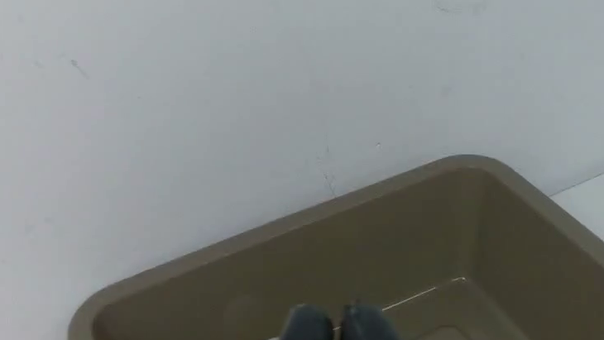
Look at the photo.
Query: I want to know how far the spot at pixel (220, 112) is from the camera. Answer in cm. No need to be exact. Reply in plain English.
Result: 41 centimeters.
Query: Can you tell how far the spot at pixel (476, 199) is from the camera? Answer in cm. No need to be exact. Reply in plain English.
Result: 51 centimeters or so.
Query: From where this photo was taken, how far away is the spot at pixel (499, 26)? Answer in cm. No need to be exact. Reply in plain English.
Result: 48 centimeters or so.
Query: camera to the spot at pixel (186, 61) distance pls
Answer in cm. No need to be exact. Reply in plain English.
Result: 39 centimeters from the camera.
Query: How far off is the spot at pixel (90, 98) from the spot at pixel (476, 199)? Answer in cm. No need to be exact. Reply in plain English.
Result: approx 27 centimeters
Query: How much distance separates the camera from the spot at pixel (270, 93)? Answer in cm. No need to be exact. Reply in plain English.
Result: I'd say 42 centimeters.
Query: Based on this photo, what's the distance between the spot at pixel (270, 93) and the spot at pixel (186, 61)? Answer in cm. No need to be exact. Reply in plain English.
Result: Best guess: 6 centimeters.
